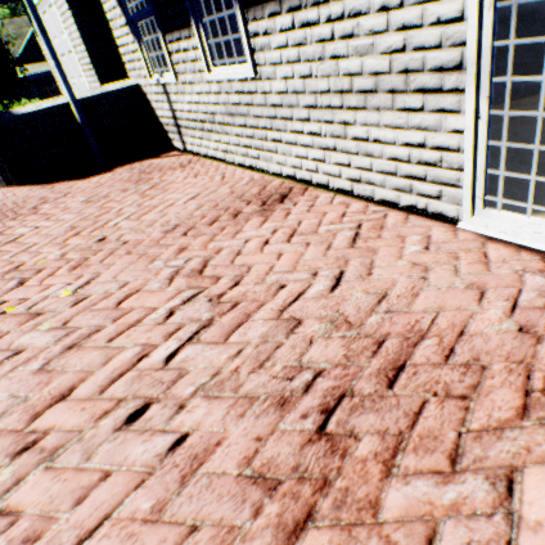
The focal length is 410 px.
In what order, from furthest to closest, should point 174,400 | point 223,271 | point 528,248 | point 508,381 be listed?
point 223,271, point 528,248, point 174,400, point 508,381

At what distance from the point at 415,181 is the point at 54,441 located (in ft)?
8.75

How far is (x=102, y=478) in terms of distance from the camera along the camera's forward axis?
1683 mm

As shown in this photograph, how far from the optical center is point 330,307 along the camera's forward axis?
2355mm

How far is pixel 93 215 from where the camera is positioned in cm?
466

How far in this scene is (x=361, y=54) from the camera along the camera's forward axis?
2829 mm

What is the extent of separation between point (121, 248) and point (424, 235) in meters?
2.55

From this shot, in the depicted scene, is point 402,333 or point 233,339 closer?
point 402,333

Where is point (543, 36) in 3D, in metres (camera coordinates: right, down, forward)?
(3.10, -2.69, 4.62)

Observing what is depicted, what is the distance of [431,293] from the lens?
2.28 m

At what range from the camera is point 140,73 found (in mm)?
6622

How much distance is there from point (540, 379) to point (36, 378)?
99.3 inches

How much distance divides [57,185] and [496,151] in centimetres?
568

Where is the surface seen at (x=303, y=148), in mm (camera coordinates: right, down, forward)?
(303, -1156, 3874)

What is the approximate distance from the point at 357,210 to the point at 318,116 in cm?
86

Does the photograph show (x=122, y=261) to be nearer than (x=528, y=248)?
No

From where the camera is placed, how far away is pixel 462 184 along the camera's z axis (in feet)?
8.53

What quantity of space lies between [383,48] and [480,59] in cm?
68

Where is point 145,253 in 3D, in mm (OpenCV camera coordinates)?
(-1050, -151, 3509)

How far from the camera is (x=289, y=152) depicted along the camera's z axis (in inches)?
162

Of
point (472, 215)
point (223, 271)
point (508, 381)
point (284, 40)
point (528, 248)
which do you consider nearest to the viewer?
point (508, 381)

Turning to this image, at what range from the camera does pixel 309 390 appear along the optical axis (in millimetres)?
1857

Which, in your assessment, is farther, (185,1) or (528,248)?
(185,1)
